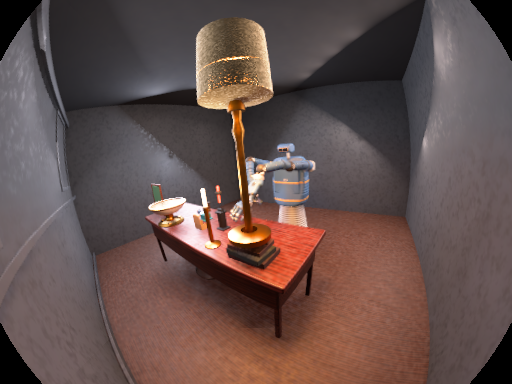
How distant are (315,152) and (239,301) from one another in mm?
3400

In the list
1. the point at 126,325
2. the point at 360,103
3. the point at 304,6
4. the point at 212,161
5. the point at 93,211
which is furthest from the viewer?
the point at 212,161

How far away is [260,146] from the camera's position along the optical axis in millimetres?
4659

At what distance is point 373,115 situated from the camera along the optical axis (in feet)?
9.010

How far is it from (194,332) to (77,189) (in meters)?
3.191

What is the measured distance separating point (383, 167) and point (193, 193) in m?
4.509

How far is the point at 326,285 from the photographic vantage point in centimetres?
163.0

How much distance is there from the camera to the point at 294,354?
900 mm

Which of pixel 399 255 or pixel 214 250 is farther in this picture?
pixel 399 255

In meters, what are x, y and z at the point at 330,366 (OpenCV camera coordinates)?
(0.548, 1.284, 0.717)

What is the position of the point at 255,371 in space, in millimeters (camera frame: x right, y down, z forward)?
(-4, 1323, 781)

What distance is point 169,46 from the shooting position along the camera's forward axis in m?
1.333

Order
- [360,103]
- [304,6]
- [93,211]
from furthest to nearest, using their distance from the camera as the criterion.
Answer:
[360,103] → [93,211] → [304,6]

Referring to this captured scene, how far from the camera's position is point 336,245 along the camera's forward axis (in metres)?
2.382

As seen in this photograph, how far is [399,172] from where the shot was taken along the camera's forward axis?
2.690 metres

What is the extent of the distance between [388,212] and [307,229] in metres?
2.906

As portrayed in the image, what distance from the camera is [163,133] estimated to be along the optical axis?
3436mm

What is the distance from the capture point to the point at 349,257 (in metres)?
2.028

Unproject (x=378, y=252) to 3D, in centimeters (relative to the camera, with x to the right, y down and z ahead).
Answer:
(176.7, 87.3, 195.5)

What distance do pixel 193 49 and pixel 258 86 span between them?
168.9cm

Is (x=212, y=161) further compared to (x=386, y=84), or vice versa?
(x=212, y=161)

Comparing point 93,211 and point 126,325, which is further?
point 93,211

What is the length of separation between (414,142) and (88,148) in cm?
606.0
